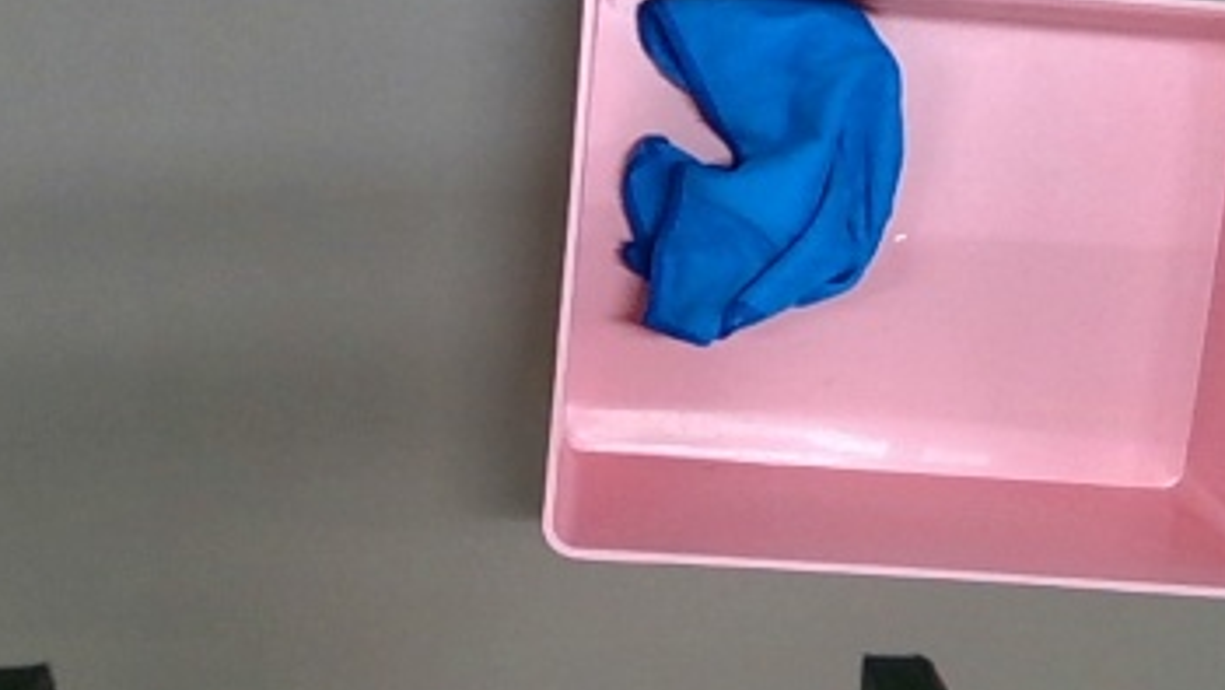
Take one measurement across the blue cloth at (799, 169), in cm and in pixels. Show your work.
Real span ~ 11.9 cm
Endpoints: (628, 163), (898, 174)
Span in pixels = sqrt((898 - 628)**2 + (174 - 163)**2) = 270 px
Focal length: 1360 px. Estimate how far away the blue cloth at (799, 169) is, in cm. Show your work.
Depth = focal length * real span / span in pixels = 1360 * 11.9 / 270 = 59.9 cm
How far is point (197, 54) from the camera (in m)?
0.612
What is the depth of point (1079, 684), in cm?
66.5
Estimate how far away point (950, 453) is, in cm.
64.6
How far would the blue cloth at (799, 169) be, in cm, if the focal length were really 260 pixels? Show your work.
Depth = focal length * real span / span in pixels = 260 * 11.9 / 270 = 11.5 cm
